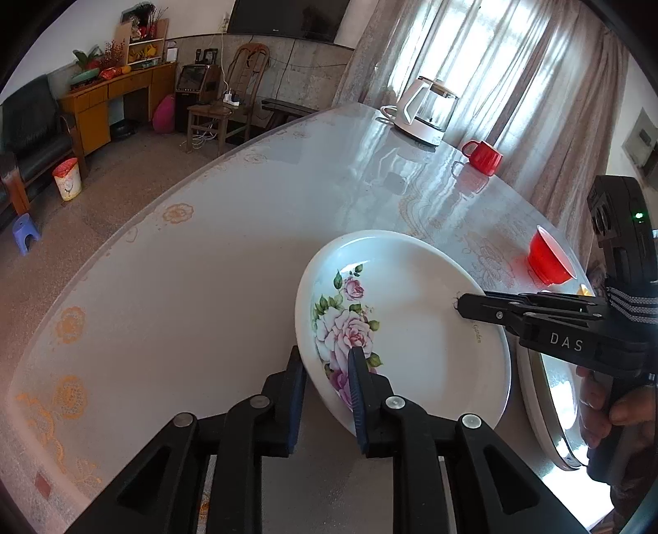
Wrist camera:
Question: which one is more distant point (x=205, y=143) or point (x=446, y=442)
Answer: Point (x=205, y=143)

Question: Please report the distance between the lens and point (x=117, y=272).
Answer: ~124 mm

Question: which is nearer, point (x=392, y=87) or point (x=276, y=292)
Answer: Point (x=276, y=292)

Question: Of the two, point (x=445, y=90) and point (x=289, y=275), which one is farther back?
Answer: Point (x=445, y=90)

